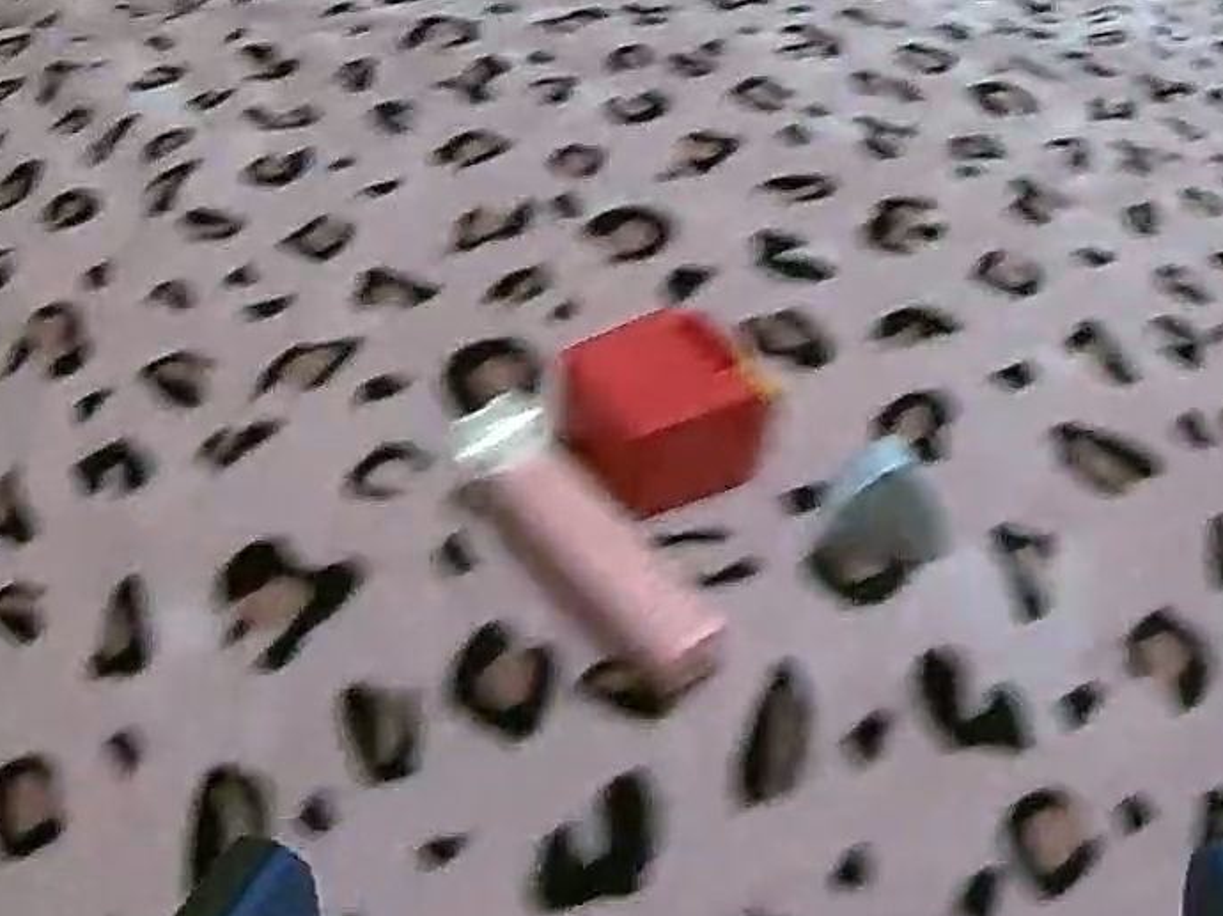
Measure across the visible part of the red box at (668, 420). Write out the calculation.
Real size ≈ 6.2 cm
Opposite edges: (631, 321), (698, 500)
Size in the image = sqrt((698 - 631)^2 + (500 - 321)^2) = 191 px
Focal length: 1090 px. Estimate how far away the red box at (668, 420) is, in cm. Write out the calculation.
Depth = focal length * real size / size in the image = 1090 * 6.2 / 191 = 35.4 cm
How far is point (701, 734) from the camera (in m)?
0.30
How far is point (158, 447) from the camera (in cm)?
33.6
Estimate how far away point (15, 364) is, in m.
0.35
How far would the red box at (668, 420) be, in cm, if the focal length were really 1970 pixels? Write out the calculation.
Depth = focal length * real size / size in the image = 1970 * 6.2 / 191 = 63.9 cm
